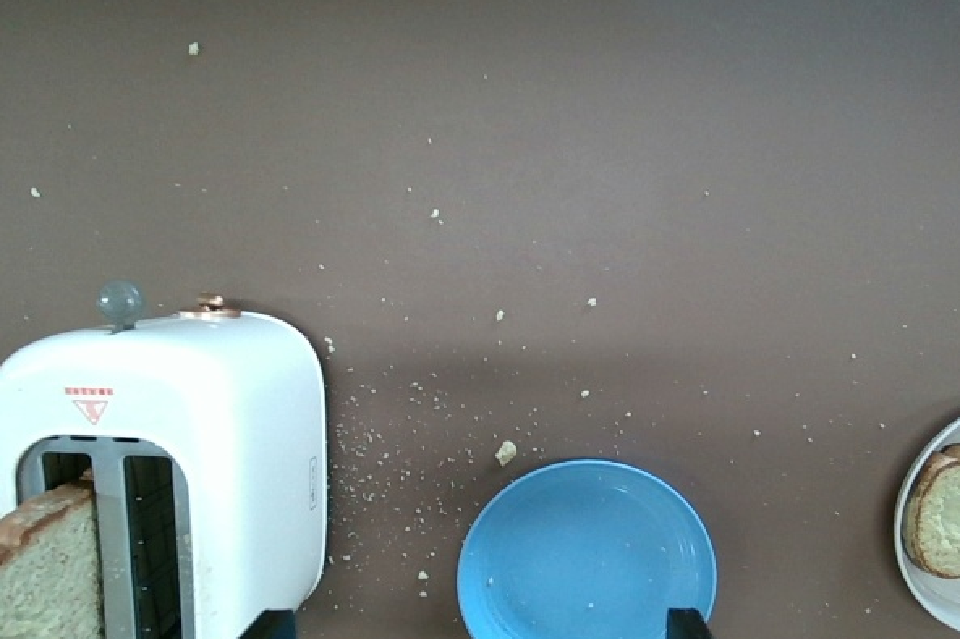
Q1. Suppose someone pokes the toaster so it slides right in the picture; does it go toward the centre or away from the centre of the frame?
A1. toward the centre

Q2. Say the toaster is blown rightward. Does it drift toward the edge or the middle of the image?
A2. the middle

